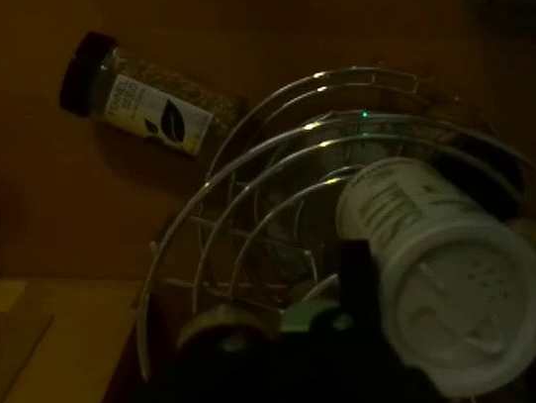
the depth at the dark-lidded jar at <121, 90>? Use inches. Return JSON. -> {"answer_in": 14.6}
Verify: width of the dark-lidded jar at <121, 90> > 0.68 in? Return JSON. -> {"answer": true}
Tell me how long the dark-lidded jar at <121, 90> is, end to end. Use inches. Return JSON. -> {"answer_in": 3.4}
